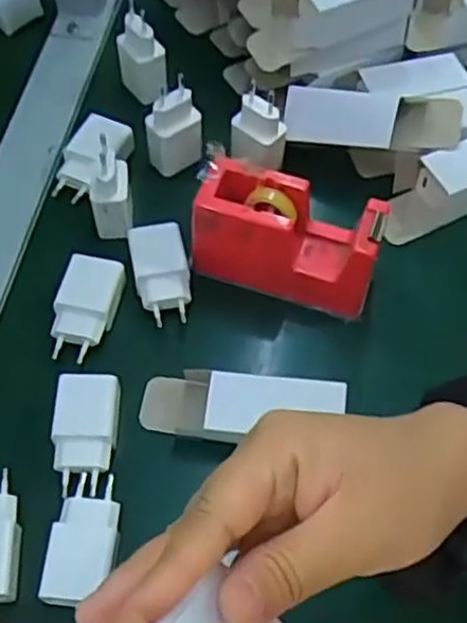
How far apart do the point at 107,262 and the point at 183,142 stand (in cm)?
12.3

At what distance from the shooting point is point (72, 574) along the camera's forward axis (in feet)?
1.337

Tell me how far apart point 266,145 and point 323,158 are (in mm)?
56

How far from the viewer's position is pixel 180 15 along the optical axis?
706mm

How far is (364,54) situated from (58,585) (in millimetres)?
475

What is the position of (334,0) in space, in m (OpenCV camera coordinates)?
(0.077, -0.236, 0.575)

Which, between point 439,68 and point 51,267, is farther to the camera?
point 439,68

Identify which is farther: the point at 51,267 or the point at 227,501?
the point at 51,267

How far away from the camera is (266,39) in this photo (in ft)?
1.958

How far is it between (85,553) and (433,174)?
38.1 cm

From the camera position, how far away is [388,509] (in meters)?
0.224

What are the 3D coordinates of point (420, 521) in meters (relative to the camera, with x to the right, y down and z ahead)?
(0.061, 0.069, 0.231)

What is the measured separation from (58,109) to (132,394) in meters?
0.287

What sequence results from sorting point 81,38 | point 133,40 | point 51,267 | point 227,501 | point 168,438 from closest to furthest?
point 227,501
point 168,438
point 51,267
point 133,40
point 81,38

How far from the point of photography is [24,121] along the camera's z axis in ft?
2.062

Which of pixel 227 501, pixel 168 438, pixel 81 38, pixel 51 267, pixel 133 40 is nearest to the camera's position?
pixel 227 501

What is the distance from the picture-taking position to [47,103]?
648mm

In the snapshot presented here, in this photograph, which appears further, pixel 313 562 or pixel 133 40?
pixel 133 40

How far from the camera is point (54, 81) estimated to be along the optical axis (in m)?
0.663

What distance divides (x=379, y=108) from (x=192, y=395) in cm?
26.8

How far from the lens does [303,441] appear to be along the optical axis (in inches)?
8.94

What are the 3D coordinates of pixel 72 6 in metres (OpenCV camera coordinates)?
(-0.149, -0.279, 0.695)

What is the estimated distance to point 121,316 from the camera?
52.1cm
